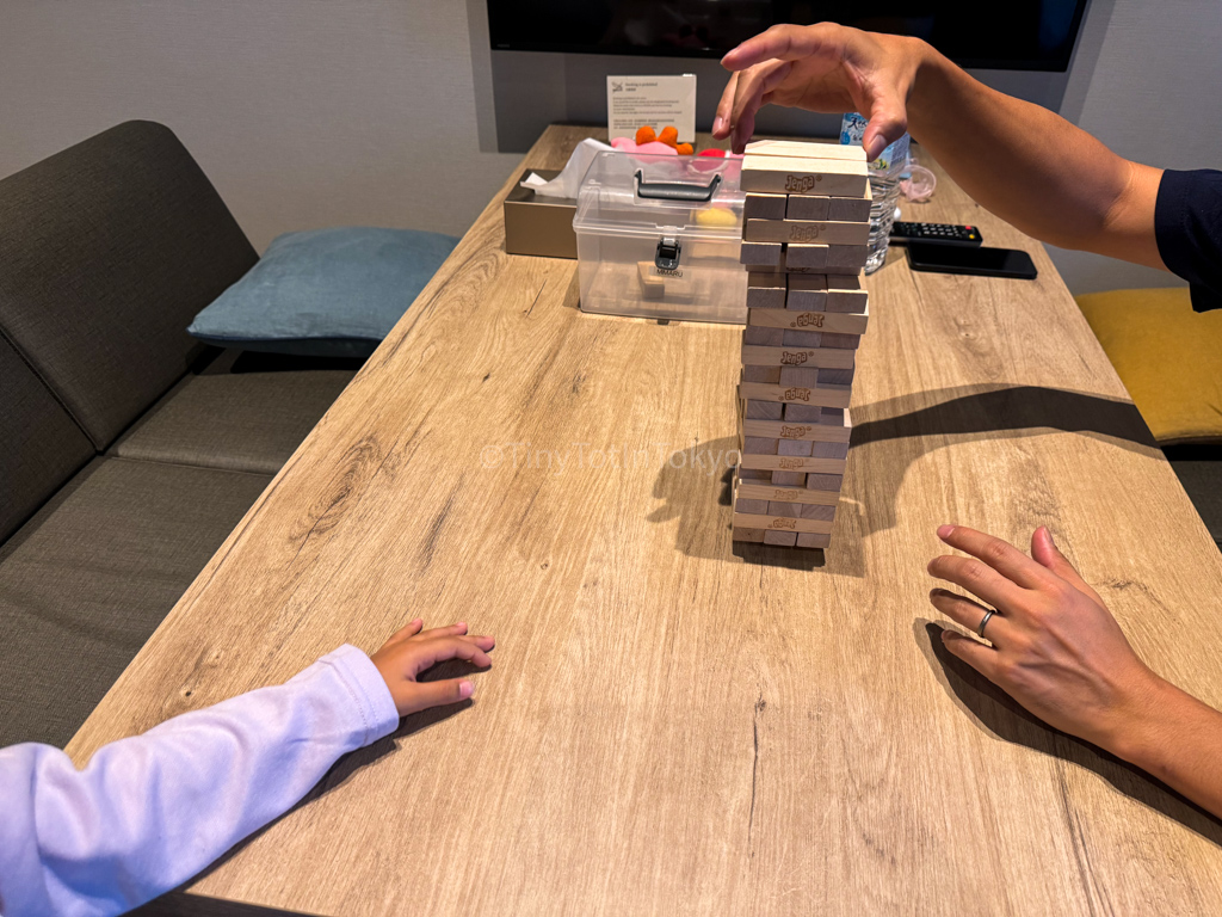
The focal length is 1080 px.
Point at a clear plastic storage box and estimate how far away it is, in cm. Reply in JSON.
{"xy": [661, 238], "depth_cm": 114.8}
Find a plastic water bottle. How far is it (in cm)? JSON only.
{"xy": [878, 186], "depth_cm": 127.3}
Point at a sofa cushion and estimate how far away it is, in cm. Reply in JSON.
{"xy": [326, 293], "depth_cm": 142.1}
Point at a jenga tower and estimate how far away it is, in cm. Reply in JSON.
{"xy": [800, 336], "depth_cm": 80.7}
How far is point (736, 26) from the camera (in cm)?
157.2
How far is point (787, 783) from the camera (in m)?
0.75
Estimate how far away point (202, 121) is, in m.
1.88
